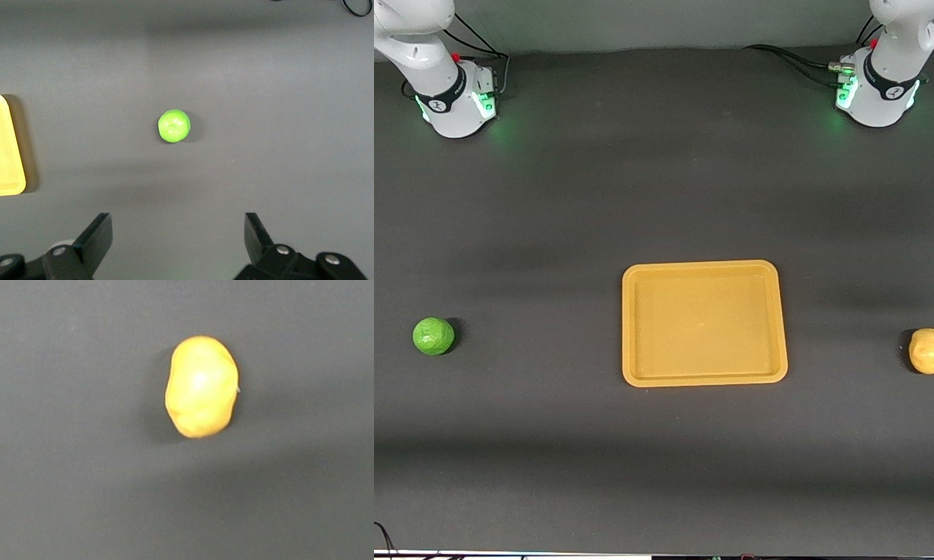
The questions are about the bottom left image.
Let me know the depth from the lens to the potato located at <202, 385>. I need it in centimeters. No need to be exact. 43 centimeters from the camera.
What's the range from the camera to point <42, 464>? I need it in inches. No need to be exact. The camera is 19 inches from point <42, 464>.
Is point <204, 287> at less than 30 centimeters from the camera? no
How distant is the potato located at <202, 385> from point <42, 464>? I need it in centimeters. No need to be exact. Straight line: 18 centimeters.
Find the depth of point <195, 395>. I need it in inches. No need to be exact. Its depth is about 17 inches.
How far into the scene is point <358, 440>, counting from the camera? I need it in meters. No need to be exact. 0.50 meters from the camera.
